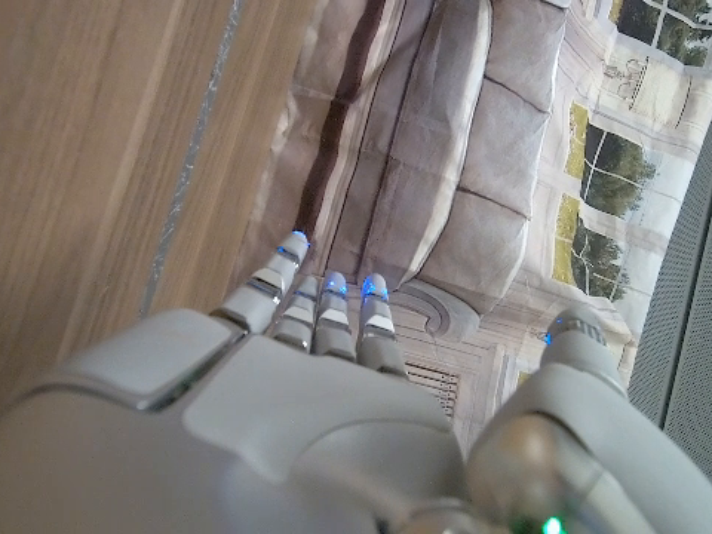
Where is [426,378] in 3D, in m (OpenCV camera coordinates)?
(0.131, 0.191, 0.597)

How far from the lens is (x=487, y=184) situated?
0.542 metres

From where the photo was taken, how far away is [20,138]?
0.473ft

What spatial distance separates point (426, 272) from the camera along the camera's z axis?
542mm

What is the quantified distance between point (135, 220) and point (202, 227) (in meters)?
0.126

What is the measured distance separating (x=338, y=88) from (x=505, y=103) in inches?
11.12

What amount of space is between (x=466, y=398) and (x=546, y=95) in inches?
20.70

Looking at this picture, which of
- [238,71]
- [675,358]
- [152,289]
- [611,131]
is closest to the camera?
[152,289]

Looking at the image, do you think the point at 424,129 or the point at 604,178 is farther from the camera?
the point at 604,178

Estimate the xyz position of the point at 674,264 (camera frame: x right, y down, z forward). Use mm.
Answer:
(1170, -6, 1163)

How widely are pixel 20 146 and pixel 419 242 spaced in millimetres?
452

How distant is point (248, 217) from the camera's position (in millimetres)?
526

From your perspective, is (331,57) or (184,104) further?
(331,57)

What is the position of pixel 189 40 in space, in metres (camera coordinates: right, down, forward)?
(-0.115, -0.144, 0.242)

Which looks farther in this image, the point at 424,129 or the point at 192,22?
the point at 424,129

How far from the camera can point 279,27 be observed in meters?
0.422

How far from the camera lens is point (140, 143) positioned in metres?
0.222

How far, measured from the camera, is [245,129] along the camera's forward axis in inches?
16.03

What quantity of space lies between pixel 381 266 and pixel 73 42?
1.376 ft

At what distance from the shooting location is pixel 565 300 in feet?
1.877

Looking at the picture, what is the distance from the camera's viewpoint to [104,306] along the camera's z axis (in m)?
0.232

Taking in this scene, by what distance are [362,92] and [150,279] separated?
424mm

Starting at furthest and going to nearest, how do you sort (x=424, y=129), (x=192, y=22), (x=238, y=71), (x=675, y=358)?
(x=675, y=358) > (x=424, y=129) > (x=238, y=71) > (x=192, y=22)
